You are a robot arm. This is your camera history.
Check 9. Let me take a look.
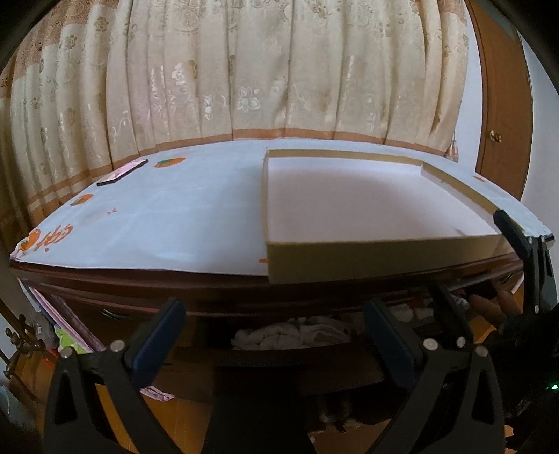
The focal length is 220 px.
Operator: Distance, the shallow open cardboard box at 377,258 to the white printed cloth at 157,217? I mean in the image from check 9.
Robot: ~0.210 meters.
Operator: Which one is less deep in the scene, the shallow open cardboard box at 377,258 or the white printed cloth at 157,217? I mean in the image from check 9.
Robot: The shallow open cardboard box.
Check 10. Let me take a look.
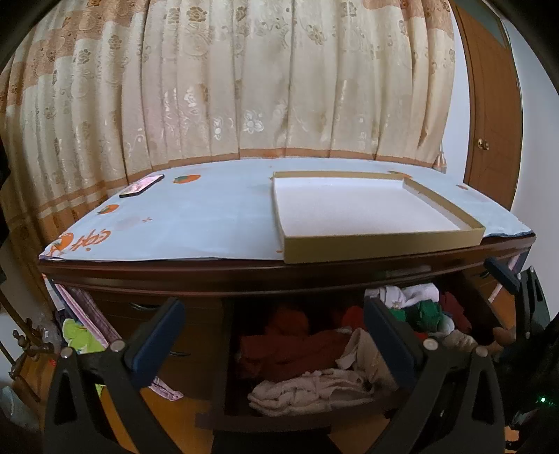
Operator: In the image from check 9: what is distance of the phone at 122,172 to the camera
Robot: ~0.403 meters.
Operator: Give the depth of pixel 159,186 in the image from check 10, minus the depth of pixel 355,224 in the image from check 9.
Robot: 0.303 meters.
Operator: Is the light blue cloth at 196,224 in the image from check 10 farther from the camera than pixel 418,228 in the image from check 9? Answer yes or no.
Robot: Yes.
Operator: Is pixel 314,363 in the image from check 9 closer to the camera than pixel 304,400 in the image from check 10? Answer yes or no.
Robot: Yes.
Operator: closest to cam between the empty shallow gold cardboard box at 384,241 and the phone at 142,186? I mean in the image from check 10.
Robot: The empty shallow gold cardboard box.
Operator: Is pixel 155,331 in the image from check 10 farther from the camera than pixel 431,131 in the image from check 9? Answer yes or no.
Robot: No.
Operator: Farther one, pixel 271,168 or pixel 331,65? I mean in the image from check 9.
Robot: Pixel 331,65.
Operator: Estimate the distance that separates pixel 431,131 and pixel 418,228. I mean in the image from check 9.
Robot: ~0.711 meters.
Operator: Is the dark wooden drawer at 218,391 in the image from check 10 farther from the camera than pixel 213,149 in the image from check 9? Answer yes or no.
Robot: No.
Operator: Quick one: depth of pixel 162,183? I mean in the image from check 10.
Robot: ~0.506 meters.
